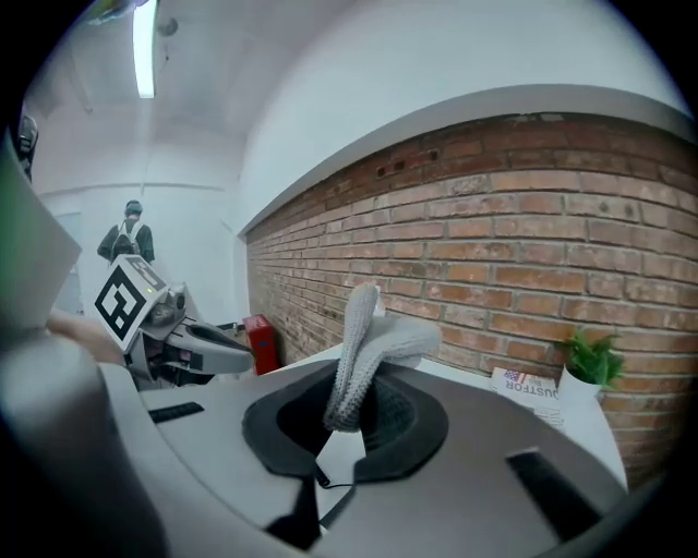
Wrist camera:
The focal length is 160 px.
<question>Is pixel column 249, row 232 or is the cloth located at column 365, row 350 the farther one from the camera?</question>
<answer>Pixel column 249, row 232.</answer>
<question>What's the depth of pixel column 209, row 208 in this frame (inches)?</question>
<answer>72.6 in.</answer>
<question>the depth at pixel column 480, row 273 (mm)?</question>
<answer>355 mm.</answer>
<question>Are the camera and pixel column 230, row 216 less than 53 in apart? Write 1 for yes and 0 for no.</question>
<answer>0</answer>
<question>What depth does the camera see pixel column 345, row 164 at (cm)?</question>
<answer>57.8 cm.</answer>
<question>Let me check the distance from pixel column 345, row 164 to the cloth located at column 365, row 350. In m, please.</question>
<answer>0.694 m.</answer>
